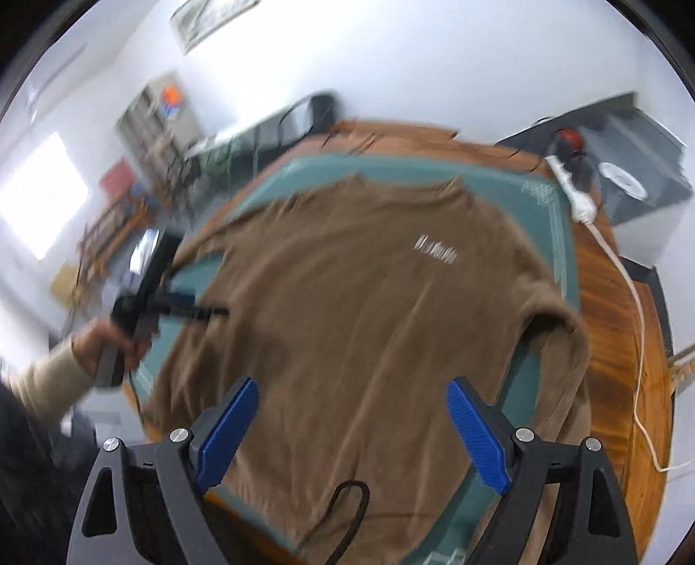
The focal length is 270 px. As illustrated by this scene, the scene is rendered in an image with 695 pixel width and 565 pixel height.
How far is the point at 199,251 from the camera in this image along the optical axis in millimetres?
582

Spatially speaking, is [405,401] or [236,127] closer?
[405,401]

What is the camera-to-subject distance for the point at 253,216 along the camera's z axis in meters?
0.570

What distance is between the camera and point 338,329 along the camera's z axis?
1.153 ft

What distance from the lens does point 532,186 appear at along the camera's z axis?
45.1cm

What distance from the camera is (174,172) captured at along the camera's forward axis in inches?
97.21

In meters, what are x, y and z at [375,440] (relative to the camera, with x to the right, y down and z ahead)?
(0.027, 0.145, 0.262)

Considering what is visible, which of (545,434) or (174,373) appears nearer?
(545,434)

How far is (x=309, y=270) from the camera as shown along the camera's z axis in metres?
0.418

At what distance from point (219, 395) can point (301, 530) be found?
21.1cm

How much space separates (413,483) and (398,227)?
0.371 metres

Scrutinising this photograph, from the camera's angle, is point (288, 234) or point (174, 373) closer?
point (174, 373)

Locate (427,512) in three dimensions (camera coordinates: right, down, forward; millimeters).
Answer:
(78, 209, 203)

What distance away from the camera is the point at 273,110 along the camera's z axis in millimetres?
2079

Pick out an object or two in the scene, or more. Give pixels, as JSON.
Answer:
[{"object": "black cord", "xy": [363, 500]}, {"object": "white power strip", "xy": [574, 191]}, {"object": "wooden table", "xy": [617, 313]}]

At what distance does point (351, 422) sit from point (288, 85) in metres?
2.786

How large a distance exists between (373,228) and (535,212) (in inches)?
12.70

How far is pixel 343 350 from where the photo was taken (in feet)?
1.090
